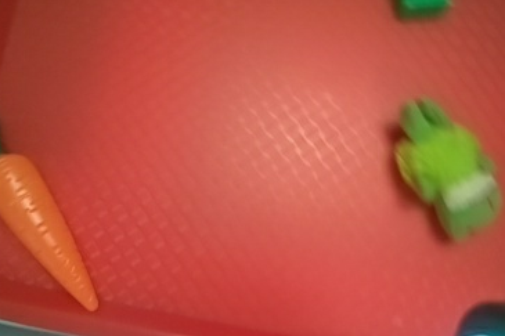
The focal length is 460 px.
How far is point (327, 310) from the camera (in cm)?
25.4
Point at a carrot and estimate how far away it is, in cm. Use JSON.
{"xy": [14, 187], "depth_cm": 22.4}
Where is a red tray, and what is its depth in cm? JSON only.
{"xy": [202, 65], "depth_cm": 26.0}
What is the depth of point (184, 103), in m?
0.258
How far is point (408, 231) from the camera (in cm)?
26.0
